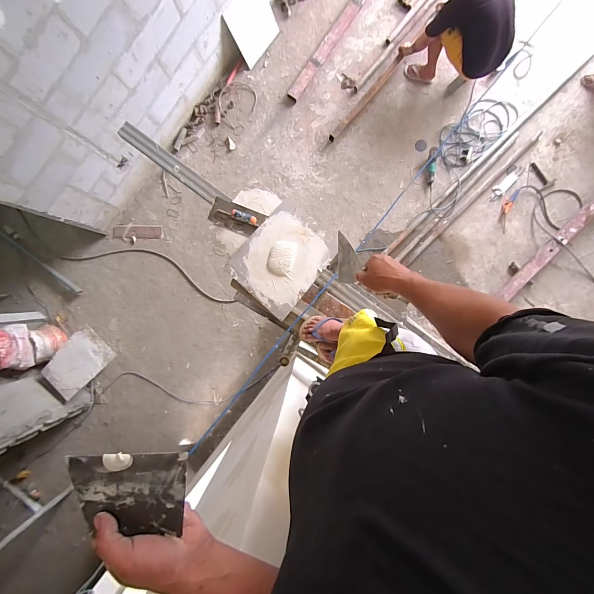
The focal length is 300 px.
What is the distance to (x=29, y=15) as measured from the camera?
1.458 metres

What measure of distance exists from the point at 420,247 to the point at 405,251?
13.1 centimetres

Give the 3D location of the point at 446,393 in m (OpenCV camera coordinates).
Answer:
(0.103, 0.066, 0.206)

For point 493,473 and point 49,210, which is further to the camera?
point 49,210

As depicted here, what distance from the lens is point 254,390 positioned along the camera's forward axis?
2720 mm

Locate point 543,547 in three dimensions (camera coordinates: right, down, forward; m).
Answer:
(0.099, 0.100, 0.120)

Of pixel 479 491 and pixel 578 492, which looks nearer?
pixel 578 492

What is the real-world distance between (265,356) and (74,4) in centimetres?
250.0

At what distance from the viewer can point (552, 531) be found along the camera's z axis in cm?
12.2

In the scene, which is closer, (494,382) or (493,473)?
(493,473)

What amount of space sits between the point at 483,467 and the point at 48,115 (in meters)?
2.544

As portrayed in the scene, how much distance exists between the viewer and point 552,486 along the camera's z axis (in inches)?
5.12

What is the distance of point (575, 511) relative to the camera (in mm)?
121

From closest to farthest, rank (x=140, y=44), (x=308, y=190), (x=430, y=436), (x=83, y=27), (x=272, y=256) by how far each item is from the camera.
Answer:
(x=430, y=436)
(x=272, y=256)
(x=83, y=27)
(x=140, y=44)
(x=308, y=190)

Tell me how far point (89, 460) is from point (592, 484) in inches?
17.31

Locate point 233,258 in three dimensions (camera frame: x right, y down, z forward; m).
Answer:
(-0.298, -0.181, 1.405)

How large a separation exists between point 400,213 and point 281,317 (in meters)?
1.779

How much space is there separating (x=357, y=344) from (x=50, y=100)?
226.8cm

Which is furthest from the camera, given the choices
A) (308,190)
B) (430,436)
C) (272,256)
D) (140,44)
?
(308,190)

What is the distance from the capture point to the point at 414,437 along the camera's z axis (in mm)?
193

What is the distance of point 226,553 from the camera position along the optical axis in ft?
1.163

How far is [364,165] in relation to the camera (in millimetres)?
2690

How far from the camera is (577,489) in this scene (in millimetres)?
124
